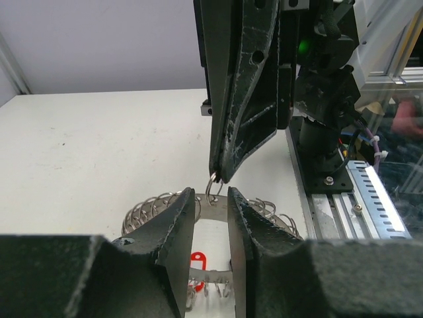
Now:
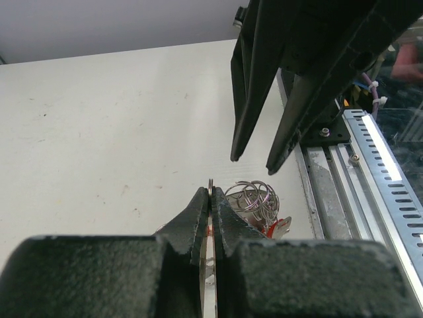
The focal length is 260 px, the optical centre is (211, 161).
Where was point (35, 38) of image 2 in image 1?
[62, 74]
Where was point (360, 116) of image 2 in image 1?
[363, 168]
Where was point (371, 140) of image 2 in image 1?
[373, 191]
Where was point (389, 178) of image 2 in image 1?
[392, 230]
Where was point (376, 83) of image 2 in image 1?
[377, 137]
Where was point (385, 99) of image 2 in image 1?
[386, 153]
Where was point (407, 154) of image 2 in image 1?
[408, 208]
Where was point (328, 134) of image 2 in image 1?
[332, 183]
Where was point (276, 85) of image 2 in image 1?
[283, 132]
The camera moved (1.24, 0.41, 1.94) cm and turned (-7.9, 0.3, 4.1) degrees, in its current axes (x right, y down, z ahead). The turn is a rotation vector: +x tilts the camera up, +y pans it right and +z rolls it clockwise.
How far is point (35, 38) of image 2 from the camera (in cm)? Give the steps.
In image 1: (62, 74)
Lens distortion: small
Corrected for the turn = (62, 74) rotated by (7.9, -0.3, -4.1) degrees = (44, 44)
Disparity in x = 44 - 35 = 9 px, too small to triangulate
Depth: about 65.3 cm
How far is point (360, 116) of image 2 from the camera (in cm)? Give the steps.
In image 1: (363, 168)
Lens distortion: small
Corrected for the turn = (363, 168) rotated by (7.9, -0.3, -4.1) degrees = (361, 121)
Disparity in y = 121 - 116 = 5 px, too small to triangulate
Depth: about 39.6 cm
